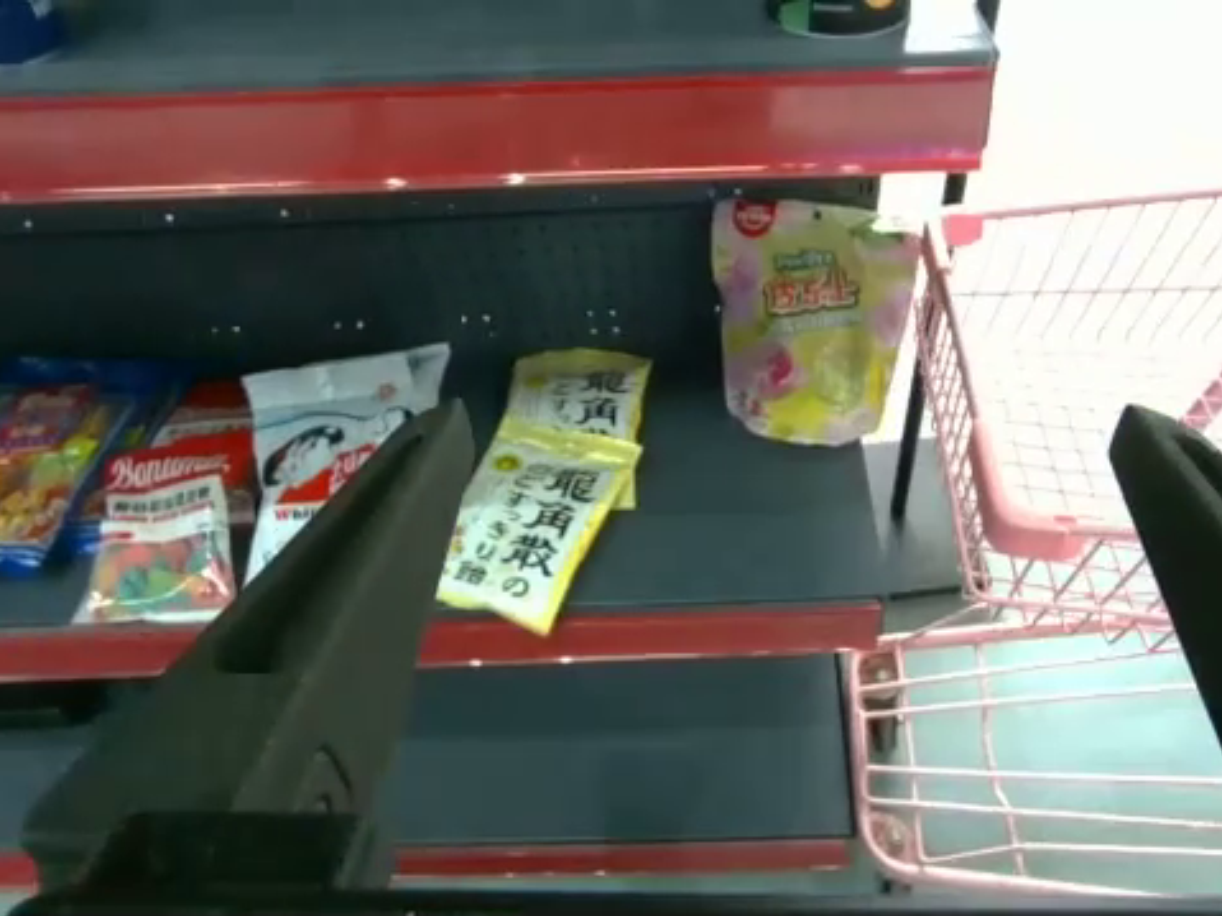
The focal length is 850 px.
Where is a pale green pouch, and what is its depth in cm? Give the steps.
Position in the image: (804, 320)
Edges: (816, 202), (816, 445)
Size in pixels = 445 - 202 = 243 px
Physical size ≈ 20.8 cm
Distance from the camera = focal length * physical size / size in pixels = 850 * 20.8 / 243 = 72.8 cm
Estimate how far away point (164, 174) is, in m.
0.355
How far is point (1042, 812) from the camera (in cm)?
97.3
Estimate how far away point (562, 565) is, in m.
0.660
